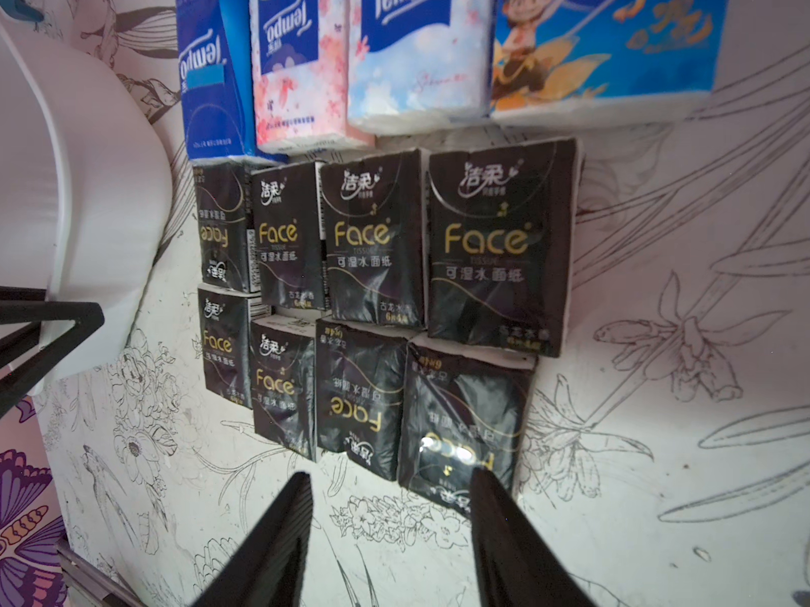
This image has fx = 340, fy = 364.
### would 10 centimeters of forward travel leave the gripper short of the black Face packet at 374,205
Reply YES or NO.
NO.

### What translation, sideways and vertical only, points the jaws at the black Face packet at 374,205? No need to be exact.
1 centimeter to the left; 6 centimeters up.

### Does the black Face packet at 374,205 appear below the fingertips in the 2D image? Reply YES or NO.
NO.

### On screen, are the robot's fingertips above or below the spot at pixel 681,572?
The robot's fingertips appear above the spot at pixel 681,572 in the photo.

